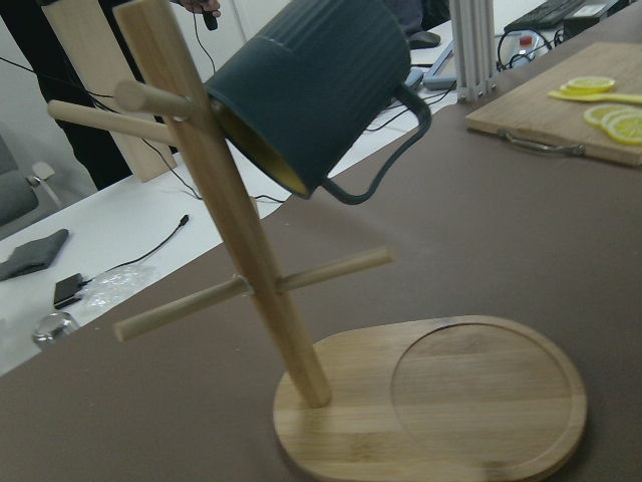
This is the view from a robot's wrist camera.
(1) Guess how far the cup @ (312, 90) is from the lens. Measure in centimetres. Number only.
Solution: 23.4
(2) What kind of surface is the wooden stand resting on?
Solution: A brown tabletop
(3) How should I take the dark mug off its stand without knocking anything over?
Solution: Steady the wooden stand, then lift the mug gently and slide it off along its peg.
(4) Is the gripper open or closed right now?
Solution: I can't tell, because no gripper fingers are visible in the photo.
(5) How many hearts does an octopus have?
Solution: An octopus has three hearts.
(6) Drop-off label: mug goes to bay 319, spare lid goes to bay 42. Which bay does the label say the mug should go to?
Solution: Bay 319
